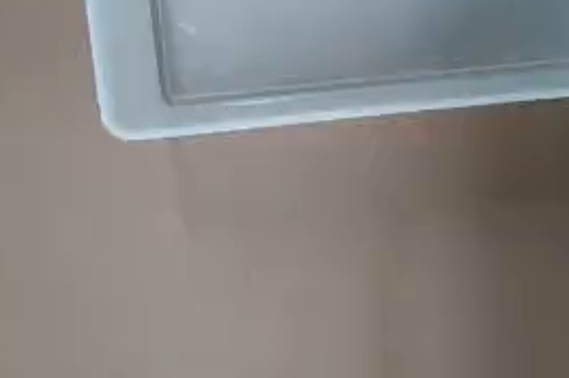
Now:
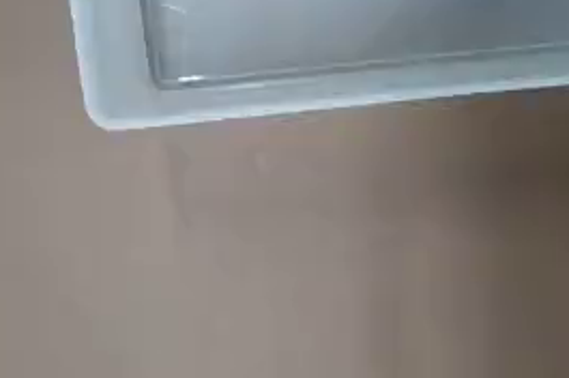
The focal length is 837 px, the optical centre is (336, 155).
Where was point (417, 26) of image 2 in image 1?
[417, 45]
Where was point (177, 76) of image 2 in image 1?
[188, 91]
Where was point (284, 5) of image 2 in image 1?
[290, 24]
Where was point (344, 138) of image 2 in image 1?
[347, 152]
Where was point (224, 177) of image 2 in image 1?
[231, 189]
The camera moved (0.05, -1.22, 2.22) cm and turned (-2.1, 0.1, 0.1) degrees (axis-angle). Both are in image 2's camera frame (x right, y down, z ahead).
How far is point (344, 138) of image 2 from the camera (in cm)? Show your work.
Same point in image 1: (347, 152)
Lens distortion: small
Corrected for the turn = (347, 152) rotated by (2.1, -0.1, -0.1) degrees = (346, 121)
Parallax in y = 121 - 138 = -17 px
Pixels from centre = 121 - 155 = -34 px
Depth = (focal length · move down - pixels from centre · move ahead) / parallax = (837 · (-1.22) - (-34) · 2.22) / (-17) = (-1021.14 - (-75.48)) / (-17) = -945.66 / (-17) = 55.6 cm
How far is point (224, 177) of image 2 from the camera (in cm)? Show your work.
Same point in image 1: (231, 189)
Lens distortion: small
Corrected for the turn = (231, 189) rotated by (2.1, -0.1, -0.1) degrees = (230, 158)
Parallax in y = 158 - 177 = -19 px
Pixels from centre = 158 - 155 = 3 px
Depth = (focal length · move down - pixels from centre · move ahead) / parallax = (837 · (-1.22) - 3 · 2.22) / (-19) = (-1021.14 - 6.66) / (-19) = -1027.8 / (-19) = 54.1 cm
